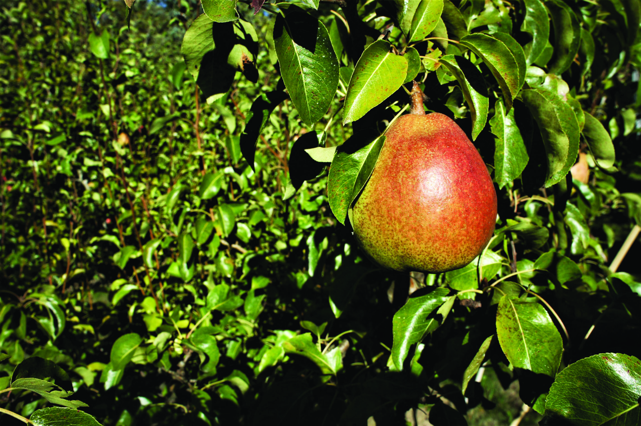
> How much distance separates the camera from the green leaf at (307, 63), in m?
Looking through the camera, the green leaf at (307, 63) is about 0.243 m away.
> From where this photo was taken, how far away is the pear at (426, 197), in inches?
Measured from the camera, the pear at (426, 197) is 9.4 in away.
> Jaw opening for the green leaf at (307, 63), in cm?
Measured across, the green leaf at (307, 63) comes to 3.1 cm.
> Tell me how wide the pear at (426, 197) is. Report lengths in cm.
The width of the pear at (426, 197) is 7.4 cm.
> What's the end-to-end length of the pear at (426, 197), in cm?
The actual length of the pear at (426, 197) is close to 10.4 cm.
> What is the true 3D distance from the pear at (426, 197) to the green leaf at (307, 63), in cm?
The real-world distance between the pear at (426, 197) and the green leaf at (307, 63) is approximately 9.8 cm.
